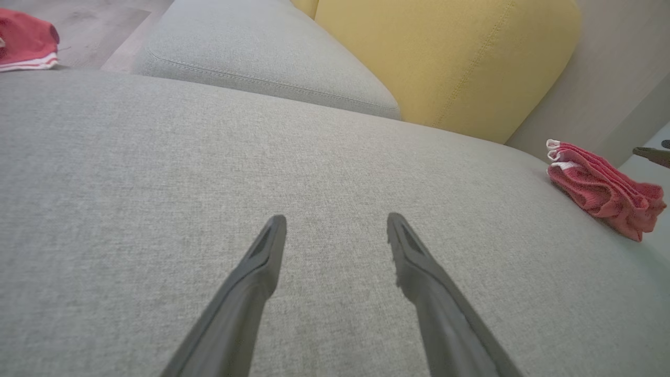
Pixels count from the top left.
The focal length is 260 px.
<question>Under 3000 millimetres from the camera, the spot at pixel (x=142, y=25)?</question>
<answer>Yes</answer>
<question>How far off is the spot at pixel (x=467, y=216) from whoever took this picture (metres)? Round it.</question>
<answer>The distance from the camera to the spot at pixel (x=467, y=216) is 0.23 metres.</answer>
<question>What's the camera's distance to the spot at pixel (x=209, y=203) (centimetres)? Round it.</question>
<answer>In camera coordinates, the spot at pixel (x=209, y=203) has a depth of 15 centimetres.</answer>
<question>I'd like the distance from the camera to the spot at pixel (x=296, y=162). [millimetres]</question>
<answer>Looking through the camera, the spot at pixel (x=296, y=162) is about 204 millimetres away.</answer>
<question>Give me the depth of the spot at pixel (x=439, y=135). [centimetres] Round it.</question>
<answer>Looking through the camera, the spot at pixel (x=439, y=135) is about 40 centimetres away.</answer>
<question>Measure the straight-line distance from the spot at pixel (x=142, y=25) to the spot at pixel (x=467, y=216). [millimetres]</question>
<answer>The actual distance between the spot at pixel (x=142, y=25) and the spot at pixel (x=467, y=216) is close to 1982 millimetres.</answer>
